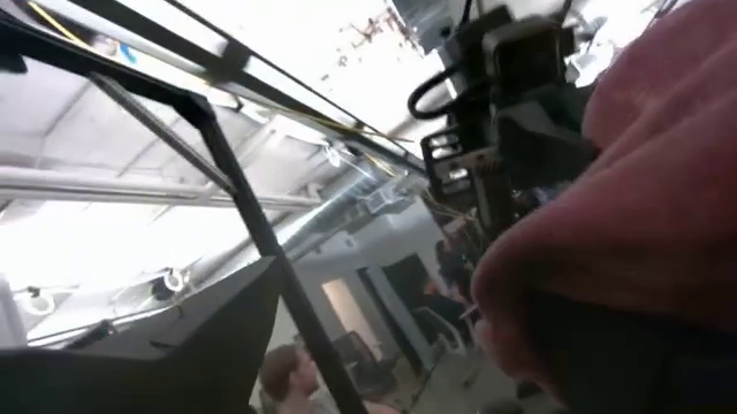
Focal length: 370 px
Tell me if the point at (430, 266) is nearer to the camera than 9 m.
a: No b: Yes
b
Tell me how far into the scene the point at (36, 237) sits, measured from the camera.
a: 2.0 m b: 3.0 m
b
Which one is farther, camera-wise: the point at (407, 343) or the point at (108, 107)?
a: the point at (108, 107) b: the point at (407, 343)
b
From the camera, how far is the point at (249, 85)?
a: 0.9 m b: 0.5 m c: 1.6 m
c
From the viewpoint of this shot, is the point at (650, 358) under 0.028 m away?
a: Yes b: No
b
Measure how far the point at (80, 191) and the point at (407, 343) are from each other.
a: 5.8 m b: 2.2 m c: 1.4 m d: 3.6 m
d
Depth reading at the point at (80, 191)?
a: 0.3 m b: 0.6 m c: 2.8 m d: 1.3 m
c
